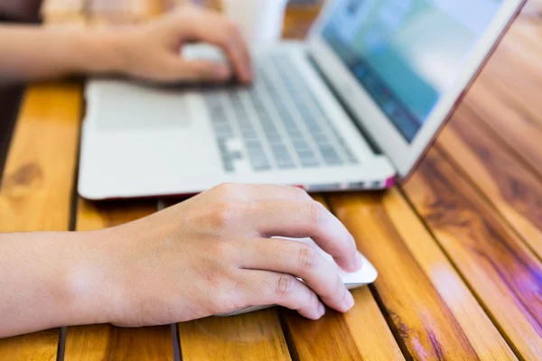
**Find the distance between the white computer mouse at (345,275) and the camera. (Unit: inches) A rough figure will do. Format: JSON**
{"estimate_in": 18}

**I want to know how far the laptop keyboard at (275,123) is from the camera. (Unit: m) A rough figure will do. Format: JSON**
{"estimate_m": 0.59}

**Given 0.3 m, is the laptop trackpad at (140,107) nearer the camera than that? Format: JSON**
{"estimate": false}

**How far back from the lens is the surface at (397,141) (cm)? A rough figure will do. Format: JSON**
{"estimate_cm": 55}

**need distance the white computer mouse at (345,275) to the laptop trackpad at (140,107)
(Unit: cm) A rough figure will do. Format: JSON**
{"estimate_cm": 25}

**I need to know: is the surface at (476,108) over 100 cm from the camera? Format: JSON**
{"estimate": false}

